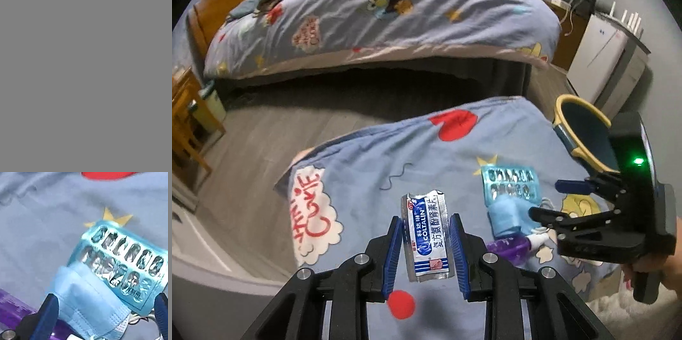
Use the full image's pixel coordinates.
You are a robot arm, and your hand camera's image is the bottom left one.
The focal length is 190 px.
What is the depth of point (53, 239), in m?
0.211
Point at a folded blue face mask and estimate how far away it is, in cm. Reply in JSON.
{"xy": [87, 299], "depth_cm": 15.4}
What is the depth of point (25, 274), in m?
0.196
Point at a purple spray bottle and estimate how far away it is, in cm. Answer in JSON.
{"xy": [10, 306], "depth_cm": 15.7}
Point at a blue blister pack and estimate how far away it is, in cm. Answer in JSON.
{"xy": [123, 266], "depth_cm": 18.1}
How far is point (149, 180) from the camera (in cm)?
22.9
